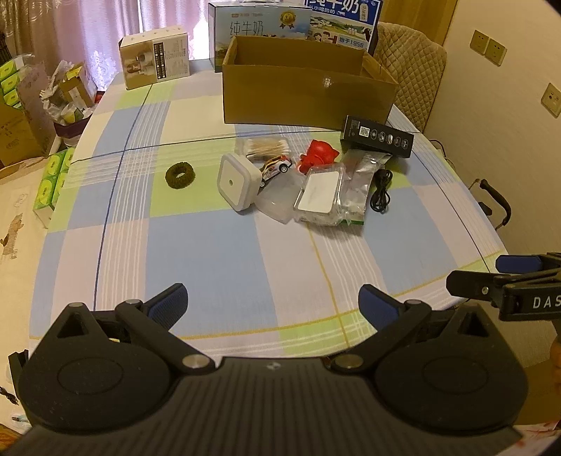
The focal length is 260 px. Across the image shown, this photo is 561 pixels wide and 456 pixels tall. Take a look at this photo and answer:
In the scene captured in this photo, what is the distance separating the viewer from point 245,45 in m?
0.51

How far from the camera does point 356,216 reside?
0.32 metres

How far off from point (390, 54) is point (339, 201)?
2.613 feet

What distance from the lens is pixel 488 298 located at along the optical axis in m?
0.12

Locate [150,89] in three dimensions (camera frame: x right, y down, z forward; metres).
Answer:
(-0.316, -0.341, 0.556)

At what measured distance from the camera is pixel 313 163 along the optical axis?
1.259ft

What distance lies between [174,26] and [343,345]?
0.83 m

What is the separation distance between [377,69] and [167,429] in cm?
63.0

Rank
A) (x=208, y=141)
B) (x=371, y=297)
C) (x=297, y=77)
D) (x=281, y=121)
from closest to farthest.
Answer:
(x=371, y=297) < (x=297, y=77) < (x=208, y=141) < (x=281, y=121)

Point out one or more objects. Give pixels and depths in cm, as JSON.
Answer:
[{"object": "clutter", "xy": [316, 182], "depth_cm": 33.5}, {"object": "box", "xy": [304, 94], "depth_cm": 43.1}]

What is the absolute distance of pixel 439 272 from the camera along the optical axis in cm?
31.9

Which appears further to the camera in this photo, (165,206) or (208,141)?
(208,141)

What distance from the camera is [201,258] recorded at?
0.31 metres

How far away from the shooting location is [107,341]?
0.193 feet

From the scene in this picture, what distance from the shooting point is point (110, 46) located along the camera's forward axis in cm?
106.1

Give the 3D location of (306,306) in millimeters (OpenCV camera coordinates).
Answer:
(37, 93, 282)

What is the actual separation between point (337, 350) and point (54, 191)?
0.81m

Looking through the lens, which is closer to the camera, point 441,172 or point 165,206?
point 165,206
